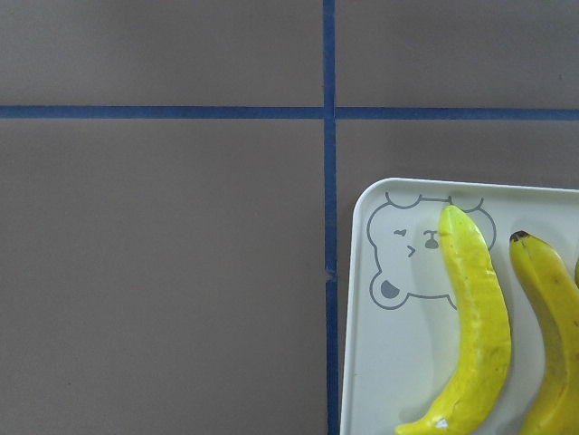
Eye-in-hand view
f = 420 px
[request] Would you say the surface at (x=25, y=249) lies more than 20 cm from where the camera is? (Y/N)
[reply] Y
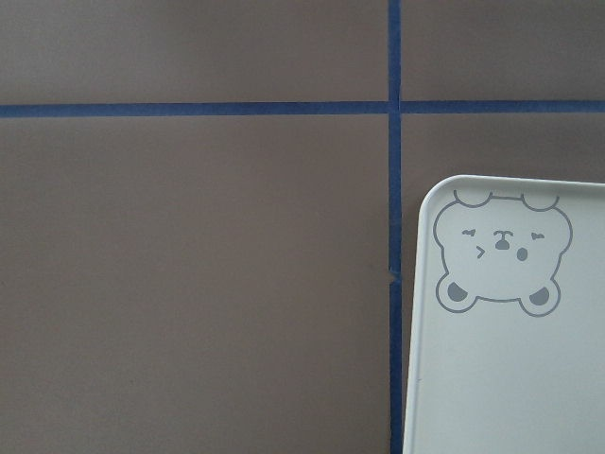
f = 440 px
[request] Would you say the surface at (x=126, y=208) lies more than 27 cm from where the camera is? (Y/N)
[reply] Y
